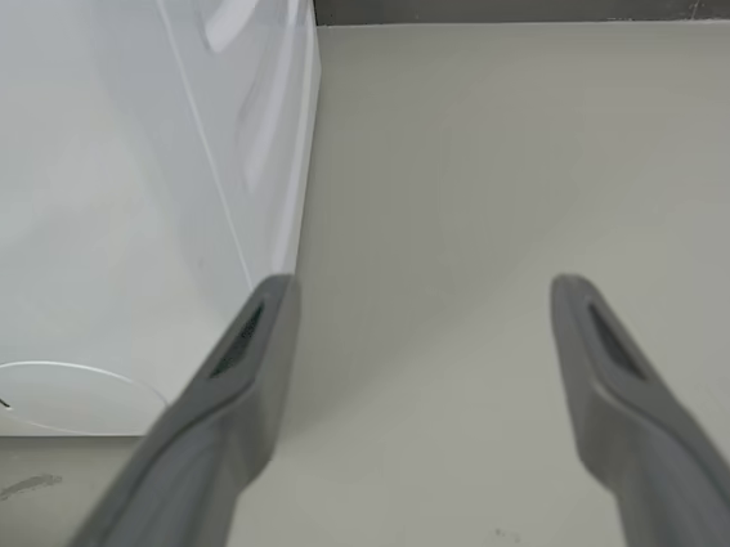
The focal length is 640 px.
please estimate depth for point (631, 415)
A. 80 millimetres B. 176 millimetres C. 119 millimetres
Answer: A. 80 millimetres
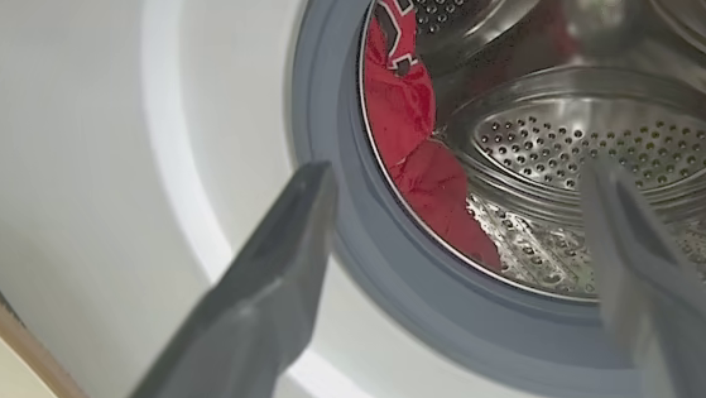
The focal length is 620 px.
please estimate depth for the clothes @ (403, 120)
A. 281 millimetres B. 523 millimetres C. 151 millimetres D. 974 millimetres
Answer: B. 523 millimetres
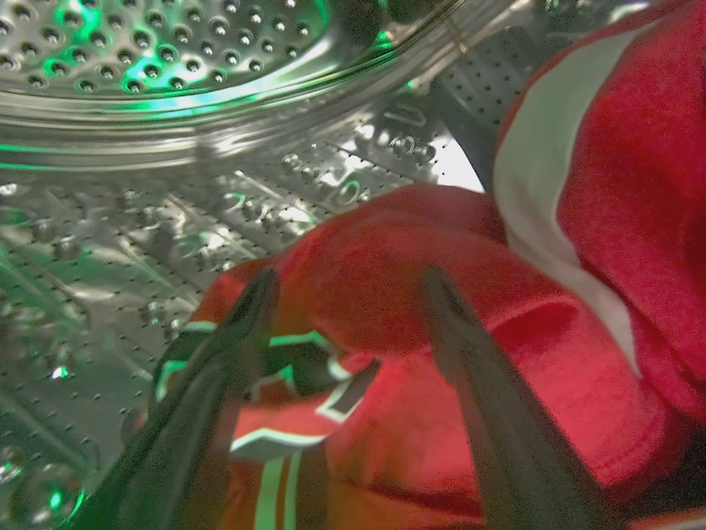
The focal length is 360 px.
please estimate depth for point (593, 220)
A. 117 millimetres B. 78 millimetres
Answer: A. 117 millimetres
